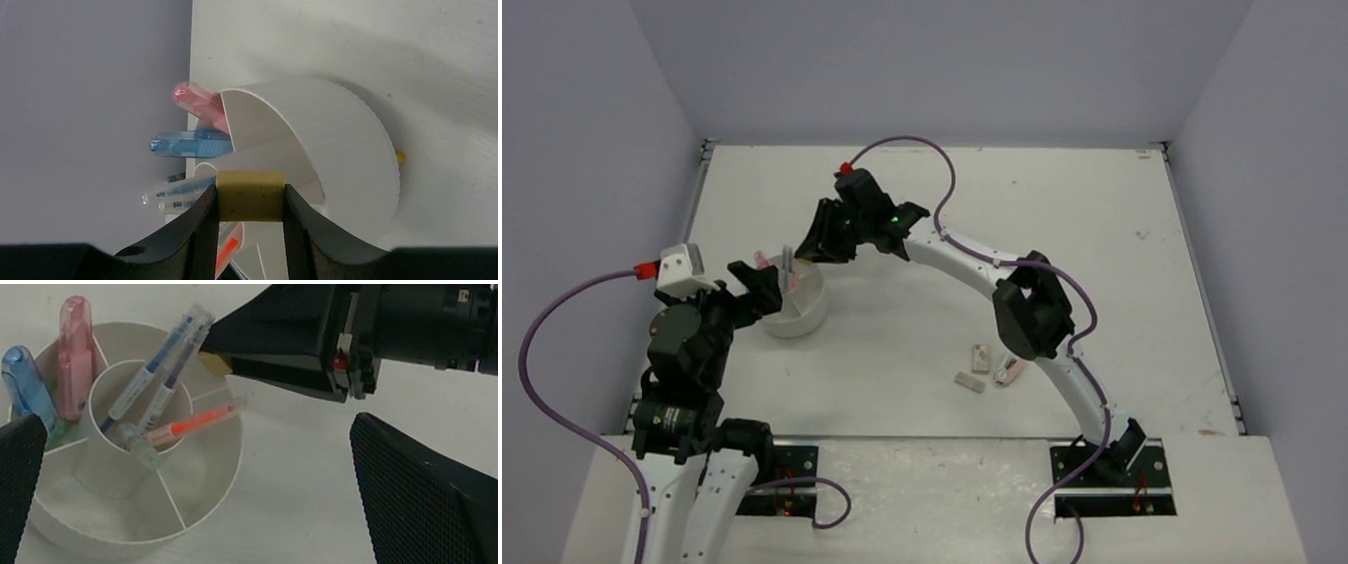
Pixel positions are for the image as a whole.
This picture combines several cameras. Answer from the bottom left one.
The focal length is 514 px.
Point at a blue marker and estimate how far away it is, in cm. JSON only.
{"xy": [24, 383], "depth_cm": 29.0}
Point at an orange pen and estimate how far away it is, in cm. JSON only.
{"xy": [192, 426], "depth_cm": 29.4}
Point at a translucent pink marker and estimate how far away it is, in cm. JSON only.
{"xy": [72, 359], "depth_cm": 32.8}
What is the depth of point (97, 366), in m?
0.343
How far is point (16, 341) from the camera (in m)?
0.420
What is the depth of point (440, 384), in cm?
57.0
